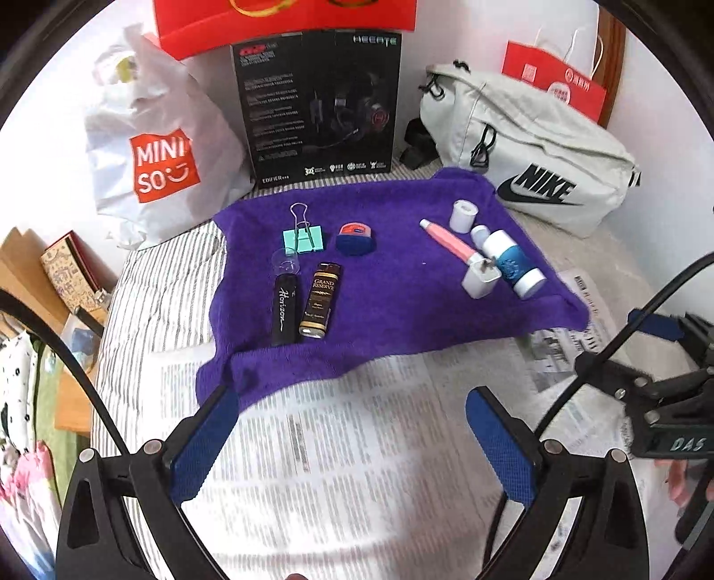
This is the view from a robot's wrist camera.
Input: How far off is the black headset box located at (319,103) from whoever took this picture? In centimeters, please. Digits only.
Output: 27.9
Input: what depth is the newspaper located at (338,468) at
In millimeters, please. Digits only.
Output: 180
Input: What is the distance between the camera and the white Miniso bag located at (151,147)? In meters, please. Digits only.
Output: 0.200
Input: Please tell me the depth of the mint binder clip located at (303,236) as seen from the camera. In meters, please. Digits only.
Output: 0.283
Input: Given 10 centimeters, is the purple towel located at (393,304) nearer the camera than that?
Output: No.
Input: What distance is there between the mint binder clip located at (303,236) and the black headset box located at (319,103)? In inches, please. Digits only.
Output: 7.4
